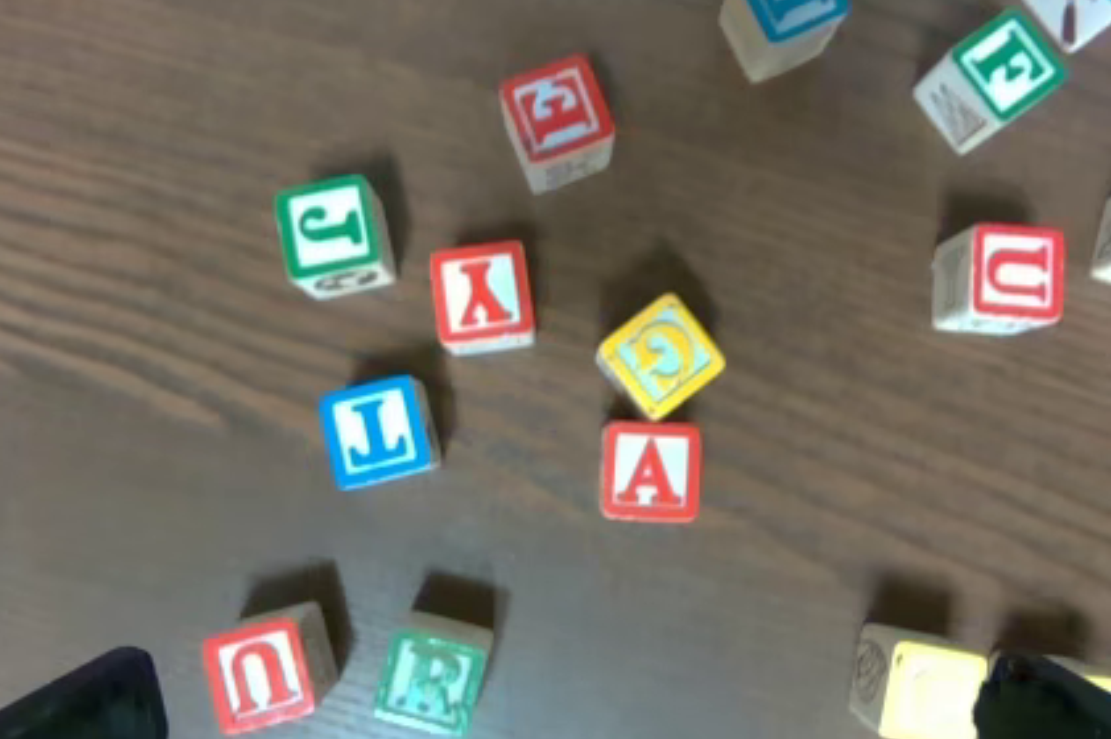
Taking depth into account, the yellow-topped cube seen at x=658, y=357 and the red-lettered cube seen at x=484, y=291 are 59 millimetres apart.
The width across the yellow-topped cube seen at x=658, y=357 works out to 33 millimetres.
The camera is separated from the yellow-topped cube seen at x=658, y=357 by 271 millimetres.
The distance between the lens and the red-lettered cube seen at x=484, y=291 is 271 millimetres.
